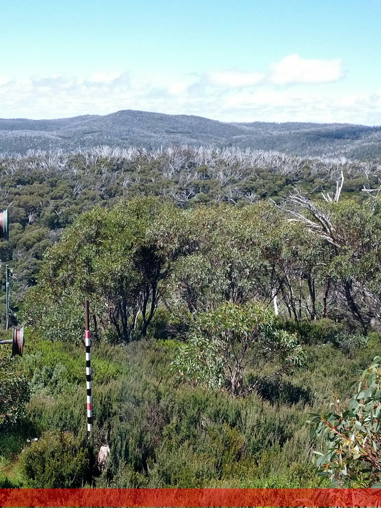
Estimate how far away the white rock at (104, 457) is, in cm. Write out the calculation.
Endpoints: (107, 444), (101, 468)
Physical span ≈ 29.9 cm
Span in the image = √((107 − 101)² + (468 − 444)²) = 25 px
Focal length ≈ 530 px
Distance = focal length × physical span ÷ span in the image = 530 × 29.9 ÷ 25 = 633.9 cm
